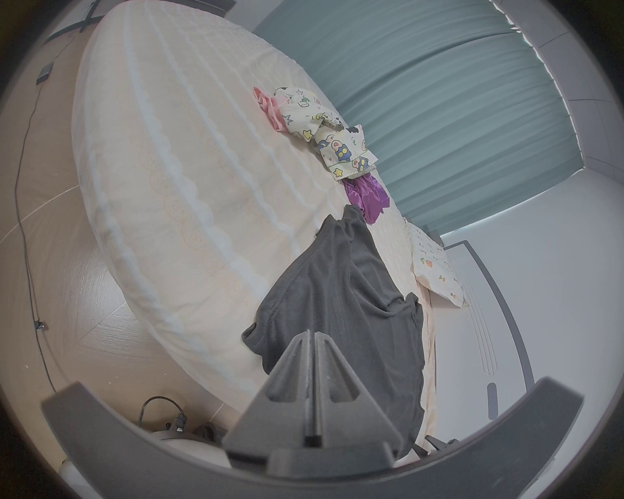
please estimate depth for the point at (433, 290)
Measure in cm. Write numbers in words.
Seventy-five centimetres.
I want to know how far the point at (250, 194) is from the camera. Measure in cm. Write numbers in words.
Eighteen centimetres.
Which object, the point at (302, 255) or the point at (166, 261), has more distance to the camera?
The point at (302, 255).
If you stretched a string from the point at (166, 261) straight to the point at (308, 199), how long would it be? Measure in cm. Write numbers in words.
Twenty-two centimetres.
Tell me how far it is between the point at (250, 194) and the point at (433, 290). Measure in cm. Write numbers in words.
Ninety-six centimetres.
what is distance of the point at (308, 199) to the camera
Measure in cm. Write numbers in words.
Twenty-seven centimetres.
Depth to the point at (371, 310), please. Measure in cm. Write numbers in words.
Twenty-eight centimetres.
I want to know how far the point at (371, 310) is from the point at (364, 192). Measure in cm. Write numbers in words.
Twenty-nine centimetres.
